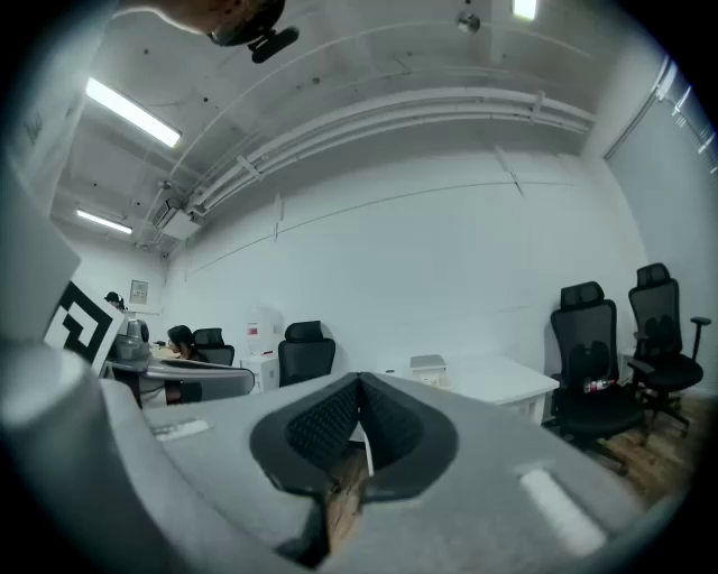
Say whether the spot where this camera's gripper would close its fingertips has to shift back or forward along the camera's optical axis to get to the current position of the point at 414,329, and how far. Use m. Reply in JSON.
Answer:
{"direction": "forward", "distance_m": 1.098}

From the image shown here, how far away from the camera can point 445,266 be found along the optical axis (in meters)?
1.215

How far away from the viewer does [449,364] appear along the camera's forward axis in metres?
1.030

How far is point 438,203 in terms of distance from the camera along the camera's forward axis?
51.84 inches

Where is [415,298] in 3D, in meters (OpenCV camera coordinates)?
(0.419, 0.092, 1.241)

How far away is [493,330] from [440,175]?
1431mm

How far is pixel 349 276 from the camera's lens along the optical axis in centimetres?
143.0

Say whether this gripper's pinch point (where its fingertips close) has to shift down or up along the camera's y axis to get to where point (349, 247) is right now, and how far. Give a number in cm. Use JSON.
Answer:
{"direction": "up", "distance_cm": 40.4}

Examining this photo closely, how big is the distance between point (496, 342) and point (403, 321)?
0.719 meters

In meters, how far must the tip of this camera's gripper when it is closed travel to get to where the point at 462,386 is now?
0.880

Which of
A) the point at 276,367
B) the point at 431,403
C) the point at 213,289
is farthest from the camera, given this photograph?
the point at 213,289

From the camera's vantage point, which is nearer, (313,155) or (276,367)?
(276,367)

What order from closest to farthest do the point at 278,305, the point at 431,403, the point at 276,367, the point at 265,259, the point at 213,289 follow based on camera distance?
the point at 431,403 < the point at 276,367 < the point at 278,305 < the point at 265,259 < the point at 213,289

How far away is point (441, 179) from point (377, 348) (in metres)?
1.607

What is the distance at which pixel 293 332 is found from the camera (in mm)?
1365

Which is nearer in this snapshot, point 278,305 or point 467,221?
point 467,221

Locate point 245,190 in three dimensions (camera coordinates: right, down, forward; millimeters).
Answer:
(-1920, -1616, 2288)

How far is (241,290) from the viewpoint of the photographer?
182.4 centimetres

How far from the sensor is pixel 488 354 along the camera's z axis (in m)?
1.005

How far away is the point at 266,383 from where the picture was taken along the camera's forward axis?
119.8 cm

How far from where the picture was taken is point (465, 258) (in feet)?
3.870

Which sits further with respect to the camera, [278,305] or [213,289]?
[213,289]

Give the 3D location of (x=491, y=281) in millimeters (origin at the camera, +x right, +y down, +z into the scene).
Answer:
(991, -35, 1089)

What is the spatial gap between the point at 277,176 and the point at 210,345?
7.587ft

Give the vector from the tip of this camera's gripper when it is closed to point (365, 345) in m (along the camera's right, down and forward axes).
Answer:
(0.046, 0.413, 1.180)

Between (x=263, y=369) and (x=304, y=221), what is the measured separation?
1.486m

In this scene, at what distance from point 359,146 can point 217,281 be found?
105.17 inches
